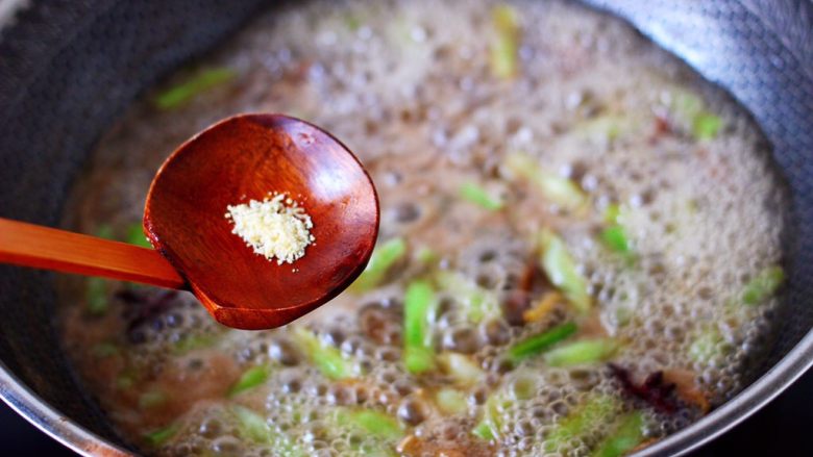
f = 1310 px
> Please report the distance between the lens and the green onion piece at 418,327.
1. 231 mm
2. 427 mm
2. 427 mm
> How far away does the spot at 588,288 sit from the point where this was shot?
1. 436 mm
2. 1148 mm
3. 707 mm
1. 436 mm
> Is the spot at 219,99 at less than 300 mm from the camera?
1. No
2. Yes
1. No
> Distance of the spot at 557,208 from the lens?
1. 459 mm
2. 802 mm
1. 459 mm
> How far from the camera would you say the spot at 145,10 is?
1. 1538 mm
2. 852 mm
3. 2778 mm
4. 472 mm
4. 472 mm
